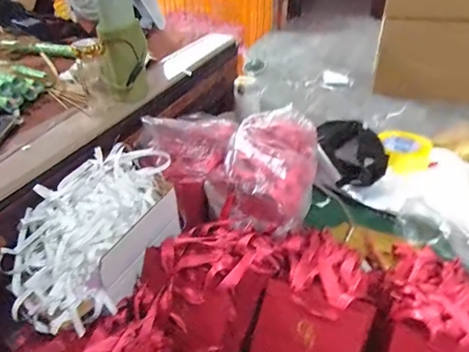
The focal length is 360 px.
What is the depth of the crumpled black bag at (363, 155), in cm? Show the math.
Edge pixels: (321, 150), (385, 150)
True size ≈ 15.2 cm
Apparent size = 385 − 321 = 64 px
Depth = focal length × true size / apparent size = 360 × 15.2 / 64 = 85.5 cm
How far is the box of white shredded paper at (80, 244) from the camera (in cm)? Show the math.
Edge pixels: (118, 142), (43, 333)
True size ≈ 34.1 cm
Apparent size = √((118 − 43)² + (333 − 142)²) = 205 px
Depth = focal length × true size / apparent size = 360 × 34.1 / 205 = 59.9 cm
